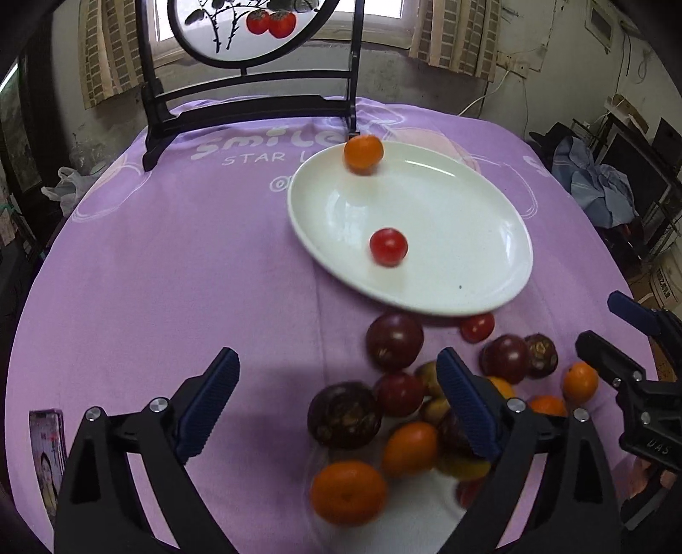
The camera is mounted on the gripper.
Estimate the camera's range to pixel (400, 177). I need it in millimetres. Its depth is about 303 mm.
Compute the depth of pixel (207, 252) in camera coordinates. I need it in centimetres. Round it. Approximately 23 cm.
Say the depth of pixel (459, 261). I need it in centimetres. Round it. Roughly 23 cm.
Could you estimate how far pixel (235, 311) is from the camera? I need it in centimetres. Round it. Close to 19 cm.
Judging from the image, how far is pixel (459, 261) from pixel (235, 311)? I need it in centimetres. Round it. Close to 21 cm.
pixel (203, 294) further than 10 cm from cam yes
